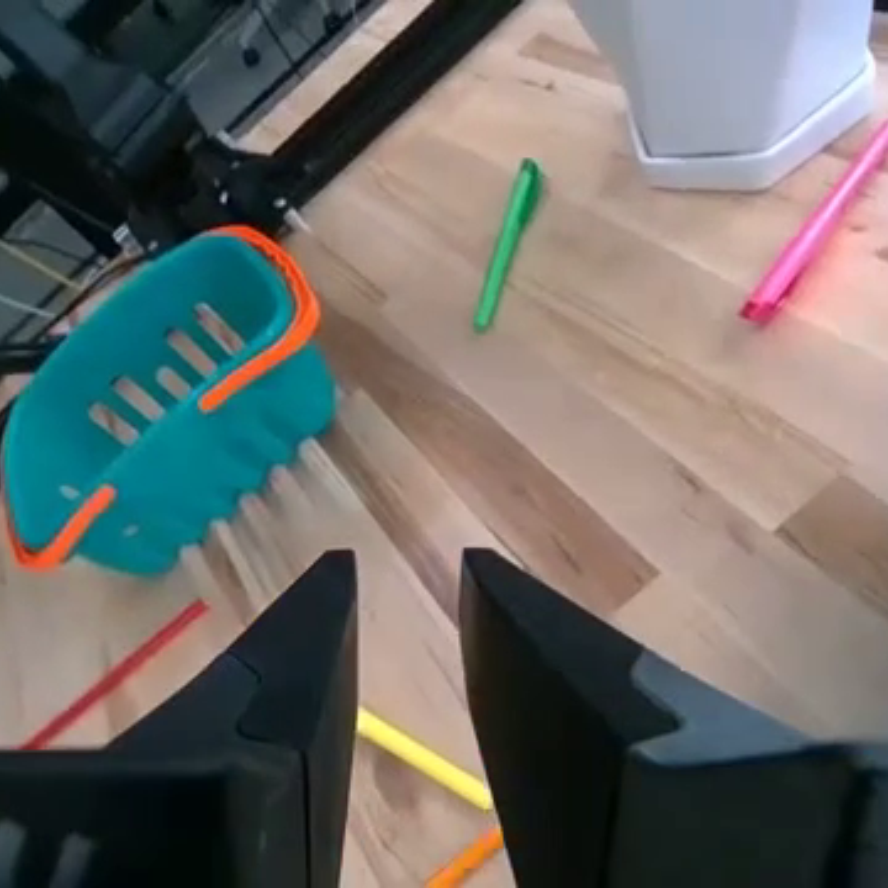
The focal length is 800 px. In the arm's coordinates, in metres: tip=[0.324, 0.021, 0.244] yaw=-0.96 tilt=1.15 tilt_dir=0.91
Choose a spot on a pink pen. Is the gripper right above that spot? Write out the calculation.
Pink pen: pixel (773, 292)
Where the gripper would land: below the image
Offset right in the image ≈ 0.081 m
Offset up in the image ≈ 0.245 m
Image right, in the arm's axes = (cos(yaw), sin(yaw)) = (cos(-0.96), sin(-0.96)) = (0.574, -0.819)
Image up, in the arm's axes = (-sin(yaw), cos(yaw)) = (0.819, 0.574)
Move = offset right × image right + offset up × image up = 0.081 × (0.574, -0.819) + 0.245 × (0.819, 0.574) = (0.247, 0.074) m
Goal = tip + move = (0.324, 0.021) + (0.247, 0.074) = (0.571, 0.095) m
Distance to move = √(0.247² + 0.074²) = 0.258 m
Lined up (within 0.02 m)? 0.258 ≥ 0.02, so no
